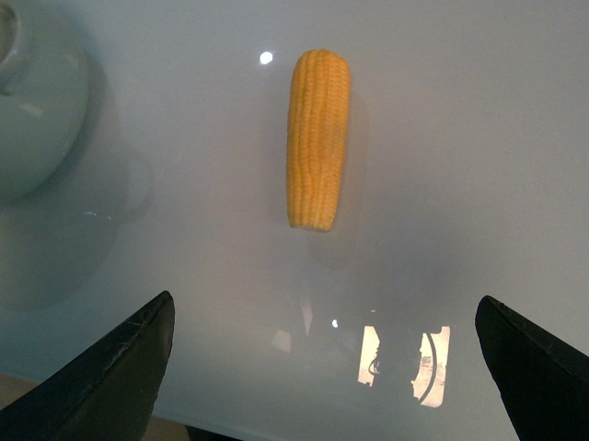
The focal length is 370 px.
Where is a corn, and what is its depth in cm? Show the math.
Location: (319, 86)
Edge pixels: (310, 228), (322, 48)
Size in the image = sqrt((322 - 310)^2 + (228 - 48)^2) = 180 px
Real size ≈ 13.7 cm
Distance = focal length * real size / size in the image = 370 * 13.7 / 180 = 28.2 cm
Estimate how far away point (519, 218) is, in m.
0.301
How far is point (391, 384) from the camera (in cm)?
29.8
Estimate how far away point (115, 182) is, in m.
0.389
